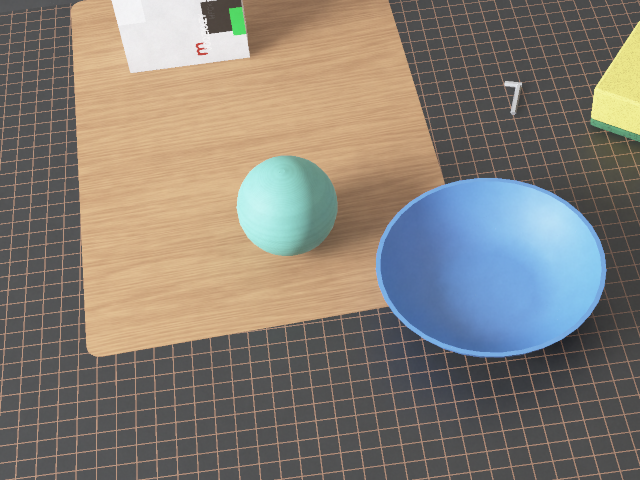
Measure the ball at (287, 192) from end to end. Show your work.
Physical span ≈ 6.7 cm
Edge pixels: (287, 155), (287, 255)
Span in pixels = 255 − 155 = 100 px
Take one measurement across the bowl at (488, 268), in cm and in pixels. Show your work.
Physical span ≈ 14.6 cm
Edge pixels: (376, 268), (605, 268)
Span in pixels = 605 − 376 = 229 px
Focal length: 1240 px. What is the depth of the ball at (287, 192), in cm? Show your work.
Depth = focal length × physical span / span in pixels = 1240 × 6.7 / 100 = 83.1 cm
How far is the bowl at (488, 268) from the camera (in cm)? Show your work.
Depth = focal length × physical span / span in pixels = 1240 × 14.6 / 229 = 79.1 cm
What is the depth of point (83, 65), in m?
1.008
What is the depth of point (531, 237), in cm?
84.4
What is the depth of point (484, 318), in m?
0.812
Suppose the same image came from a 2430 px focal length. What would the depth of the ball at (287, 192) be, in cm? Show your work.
Depth = focal length × physical span / span in pixels = 2430 × 6.7 / 100 = 162.8 cm
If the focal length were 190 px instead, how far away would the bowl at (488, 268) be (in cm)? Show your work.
Depth = focal length × physical span / span in pixels = 190 × 14.6 / 229 = 12.1 cm
